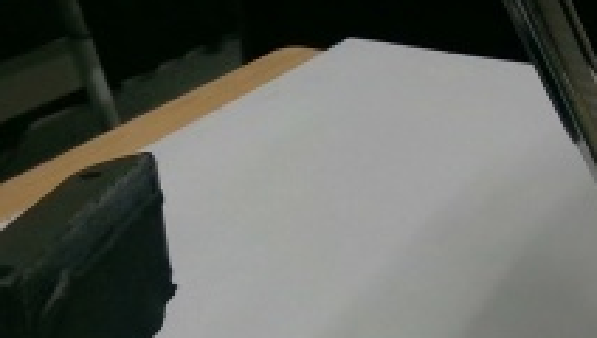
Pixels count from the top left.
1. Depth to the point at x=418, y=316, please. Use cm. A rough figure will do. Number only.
30
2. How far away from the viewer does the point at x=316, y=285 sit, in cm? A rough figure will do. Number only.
34
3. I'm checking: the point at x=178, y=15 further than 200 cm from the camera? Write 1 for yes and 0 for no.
1
